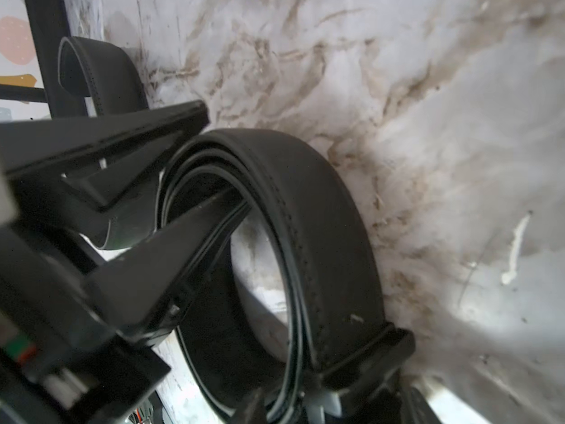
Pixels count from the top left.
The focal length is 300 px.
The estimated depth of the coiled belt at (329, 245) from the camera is 0.096 metres.
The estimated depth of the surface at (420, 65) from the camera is 0.086 metres.
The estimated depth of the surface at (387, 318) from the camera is 0.106 metres.
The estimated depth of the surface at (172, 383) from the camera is 0.332 metres.
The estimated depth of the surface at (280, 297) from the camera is 0.157 metres.
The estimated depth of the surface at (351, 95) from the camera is 0.107 metres.
